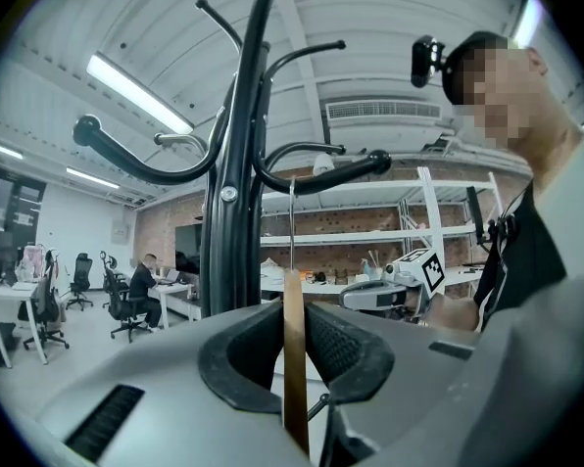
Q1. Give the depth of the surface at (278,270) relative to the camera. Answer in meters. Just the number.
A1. 1.554

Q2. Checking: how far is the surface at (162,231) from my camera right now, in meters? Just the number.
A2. 2.810

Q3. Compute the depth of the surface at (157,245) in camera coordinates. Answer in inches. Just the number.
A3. 110.9

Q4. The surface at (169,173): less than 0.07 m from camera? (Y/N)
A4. N

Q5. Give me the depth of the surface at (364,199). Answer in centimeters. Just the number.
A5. 151.7

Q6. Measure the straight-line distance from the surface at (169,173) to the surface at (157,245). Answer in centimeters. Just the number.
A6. 417.5

